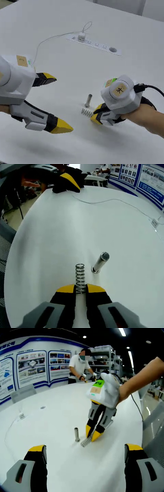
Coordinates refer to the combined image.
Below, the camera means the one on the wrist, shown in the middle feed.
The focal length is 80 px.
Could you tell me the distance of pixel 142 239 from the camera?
0.191m

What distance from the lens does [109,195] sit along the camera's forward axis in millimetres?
379

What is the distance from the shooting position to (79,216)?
0.742 ft

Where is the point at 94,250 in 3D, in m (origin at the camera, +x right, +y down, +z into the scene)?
(0.026, 0.008, 0.162)

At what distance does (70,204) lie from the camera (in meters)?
0.270

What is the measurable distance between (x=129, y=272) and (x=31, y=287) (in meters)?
0.201

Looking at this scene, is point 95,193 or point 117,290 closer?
point 117,290

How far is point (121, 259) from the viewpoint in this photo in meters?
0.152

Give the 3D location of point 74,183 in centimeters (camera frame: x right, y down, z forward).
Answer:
(-1.2, -10.7, 10.0)

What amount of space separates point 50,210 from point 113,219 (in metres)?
0.226

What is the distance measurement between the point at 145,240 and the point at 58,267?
263 mm

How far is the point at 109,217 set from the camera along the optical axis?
0.234 metres

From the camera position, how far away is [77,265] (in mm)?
142

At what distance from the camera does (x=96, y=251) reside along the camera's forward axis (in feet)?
0.523

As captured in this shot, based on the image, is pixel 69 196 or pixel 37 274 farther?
pixel 69 196

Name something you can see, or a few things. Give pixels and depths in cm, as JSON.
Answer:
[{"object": "spring", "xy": [80, 276], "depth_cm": 12.9}]

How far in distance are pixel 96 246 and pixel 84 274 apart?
0.068 metres

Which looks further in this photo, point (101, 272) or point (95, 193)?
point (95, 193)
